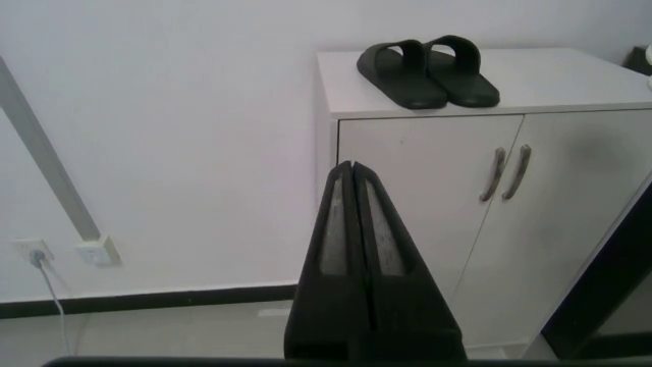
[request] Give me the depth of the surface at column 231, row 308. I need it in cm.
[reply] roughly 93.7 centimeters
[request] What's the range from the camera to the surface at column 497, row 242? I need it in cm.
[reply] roughly 53.3 centimeters
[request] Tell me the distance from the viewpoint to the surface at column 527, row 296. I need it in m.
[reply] roughly 0.650 meters
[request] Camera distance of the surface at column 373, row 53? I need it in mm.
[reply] roughly 443 millimeters
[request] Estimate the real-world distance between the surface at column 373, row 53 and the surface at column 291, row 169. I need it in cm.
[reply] roughly 33.5 centimeters
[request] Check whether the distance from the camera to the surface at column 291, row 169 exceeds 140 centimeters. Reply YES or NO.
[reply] NO
